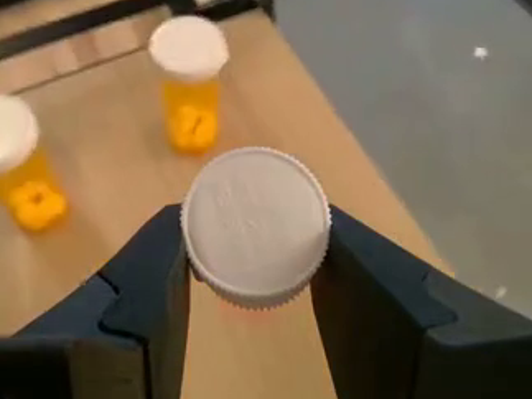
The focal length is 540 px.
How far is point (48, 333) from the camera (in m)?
0.058
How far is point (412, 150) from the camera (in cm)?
137.3
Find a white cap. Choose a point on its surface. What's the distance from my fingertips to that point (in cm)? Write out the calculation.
Where the fingertips would meet: at (253, 225), depth ≈ 10.9 cm
White cap: at (254, 210), depth ≈ 9.0 cm
Ahead = object depth - fingertip depth = 9.0 - 10.9 = -1.9 cm
Right of the fingertips ≈ -0.2 cm
Down from the fingertips ≈ -0.6 cm
Straight-line distance = √(ahead² + right² + down²) = √((-1.9)² + (-0.2)² + (-0.6)²) = 2.0 cm
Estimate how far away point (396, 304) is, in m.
0.065
